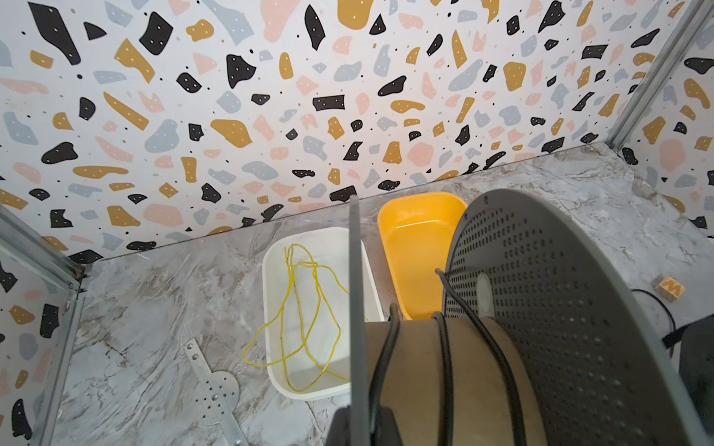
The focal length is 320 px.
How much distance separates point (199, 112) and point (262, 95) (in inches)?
3.67

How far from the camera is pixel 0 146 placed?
45.1 cm

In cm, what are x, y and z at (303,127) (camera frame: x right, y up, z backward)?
(-8.8, 14.7, -55.5)

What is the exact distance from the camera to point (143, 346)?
50.6 cm

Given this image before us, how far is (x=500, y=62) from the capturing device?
569mm

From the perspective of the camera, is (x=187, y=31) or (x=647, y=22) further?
(x=647, y=22)

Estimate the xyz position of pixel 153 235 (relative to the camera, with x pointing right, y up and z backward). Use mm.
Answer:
(-383, -25, -624)

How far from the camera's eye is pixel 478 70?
0.570m

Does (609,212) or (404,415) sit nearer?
(404,415)

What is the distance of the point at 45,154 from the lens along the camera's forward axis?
1.552ft

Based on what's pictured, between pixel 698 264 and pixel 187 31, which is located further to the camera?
pixel 698 264

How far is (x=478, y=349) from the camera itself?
0.123m

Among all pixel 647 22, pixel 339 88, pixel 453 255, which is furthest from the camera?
pixel 647 22

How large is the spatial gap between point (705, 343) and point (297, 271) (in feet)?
1.637

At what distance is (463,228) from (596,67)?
670 mm

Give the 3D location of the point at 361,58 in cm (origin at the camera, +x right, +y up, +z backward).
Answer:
(0.8, 23.0, -50.4)

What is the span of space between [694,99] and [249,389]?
0.940 metres

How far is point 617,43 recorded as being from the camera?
60.3 centimetres

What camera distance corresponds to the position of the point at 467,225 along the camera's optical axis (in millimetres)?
173

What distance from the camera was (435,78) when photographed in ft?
1.833

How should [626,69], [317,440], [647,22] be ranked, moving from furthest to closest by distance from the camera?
[626,69]
[647,22]
[317,440]

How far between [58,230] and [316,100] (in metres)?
0.477

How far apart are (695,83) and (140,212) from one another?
105.3 cm
